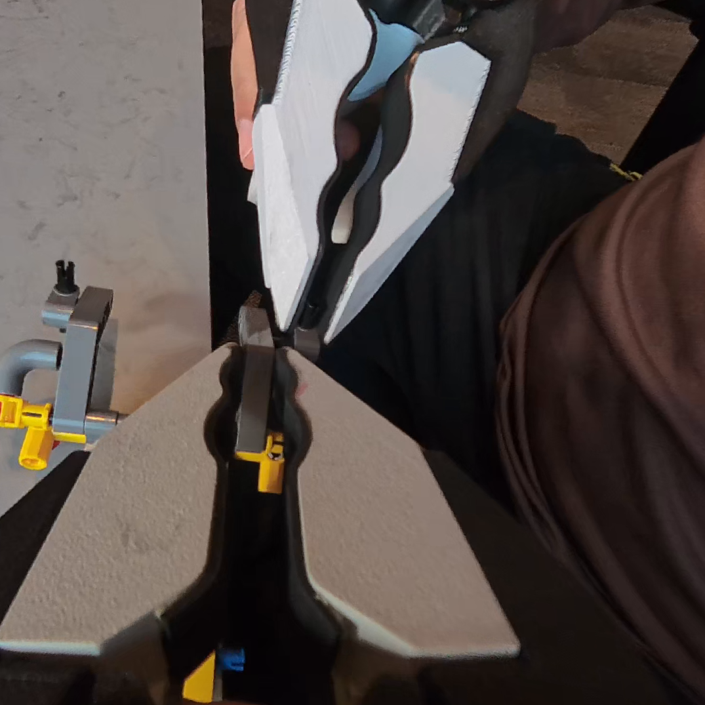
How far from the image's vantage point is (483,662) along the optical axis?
0.06m

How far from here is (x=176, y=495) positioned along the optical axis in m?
0.08

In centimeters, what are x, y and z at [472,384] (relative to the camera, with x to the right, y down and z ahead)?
(6.8, 2.4, 34.6)

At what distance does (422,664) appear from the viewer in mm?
62

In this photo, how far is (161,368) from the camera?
0.17 meters

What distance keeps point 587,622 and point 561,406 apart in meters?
0.23

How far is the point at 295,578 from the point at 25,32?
9.69 inches

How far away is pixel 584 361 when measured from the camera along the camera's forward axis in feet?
0.95

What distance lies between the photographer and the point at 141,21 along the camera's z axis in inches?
9.07

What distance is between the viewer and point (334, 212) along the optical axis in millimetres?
222

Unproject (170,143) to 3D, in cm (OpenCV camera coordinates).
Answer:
(-7.4, -8.0, 20.7)

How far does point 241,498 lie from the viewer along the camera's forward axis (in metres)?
0.15

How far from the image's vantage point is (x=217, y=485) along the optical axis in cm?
8.4

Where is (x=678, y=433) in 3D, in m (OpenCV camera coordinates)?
(0.132, 0.037, 0.249)
